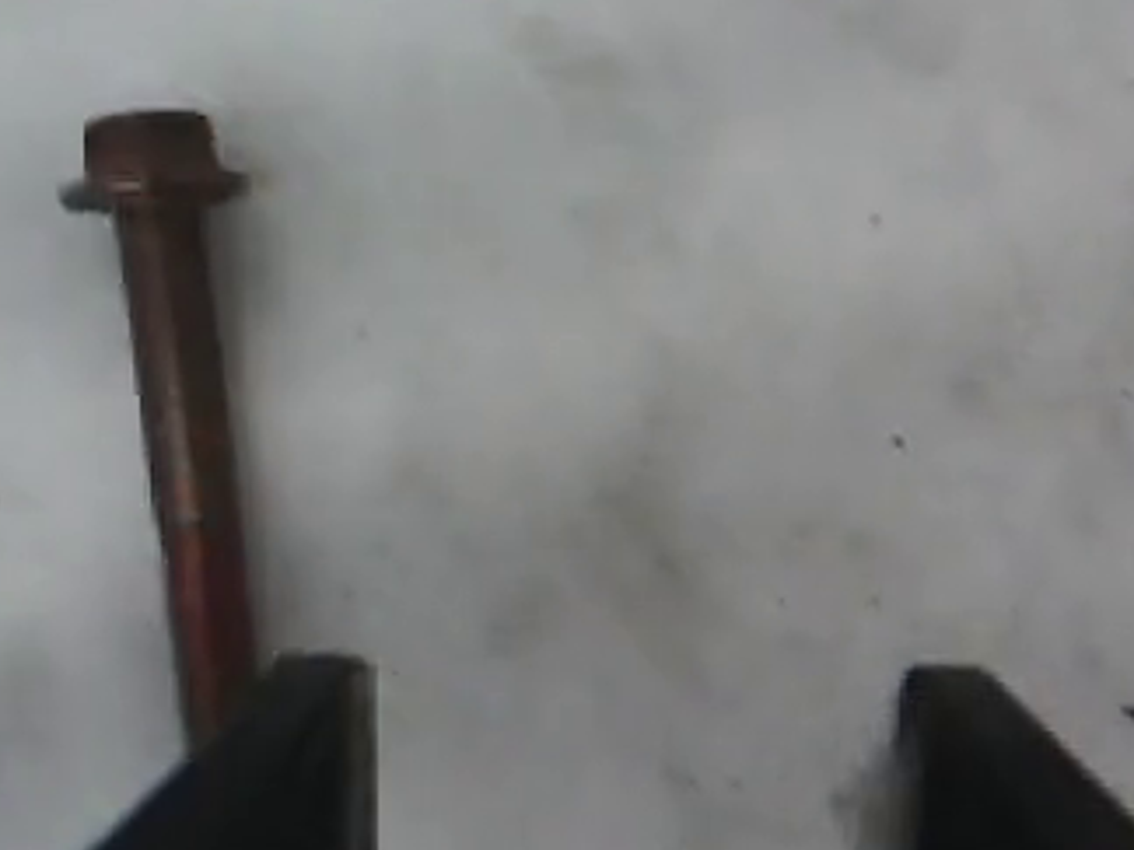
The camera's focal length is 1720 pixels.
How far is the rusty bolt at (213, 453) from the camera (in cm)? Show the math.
Real span: about 6.2 cm
Edges: (137, 113), (258, 655)
Span in pixels = sqrt((258 - 137)^2 + (655 - 113)^2) = 555 px
Distance = focal length * real span / span in pixels = 1720 * 6.2 / 555 = 19.2 cm
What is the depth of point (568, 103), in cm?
21.3
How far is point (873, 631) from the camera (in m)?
0.213
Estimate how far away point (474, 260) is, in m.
0.208
